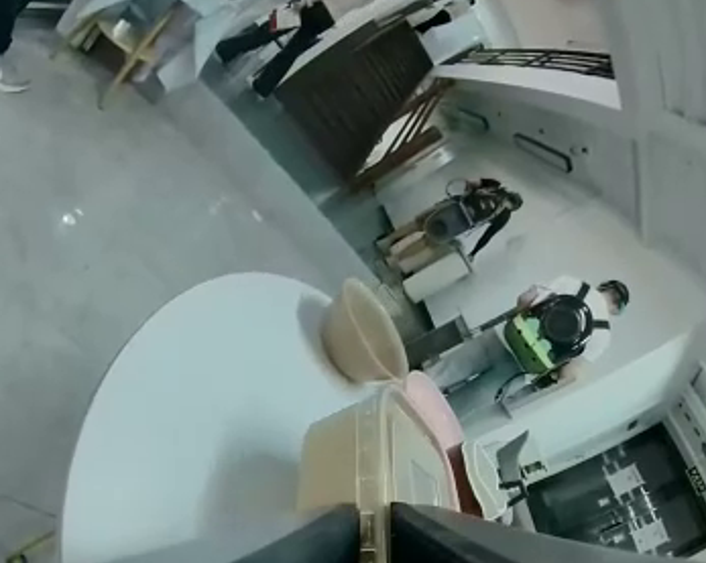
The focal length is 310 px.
Which is the closer of the two, pixel column 308, row 246 or pixel column 446, row 297? -> Pixel column 308, row 246
Pixel column 155, row 143 is it farther from camera than pixel column 544, row 494? -> Nope
Find the real distance, not the image one, between pixel column 446, row 297 and pixel column 308, row 246. -> Approximately 6.9 feet
